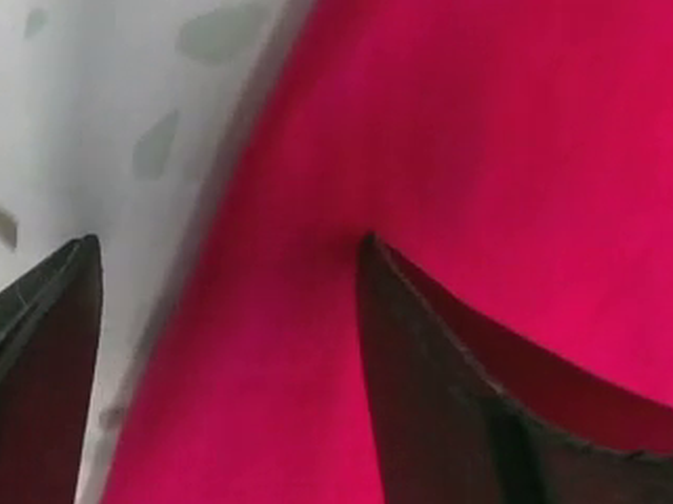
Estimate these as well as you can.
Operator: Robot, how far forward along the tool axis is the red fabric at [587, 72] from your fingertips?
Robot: about 0.017 metres
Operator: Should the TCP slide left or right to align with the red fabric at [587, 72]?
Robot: right
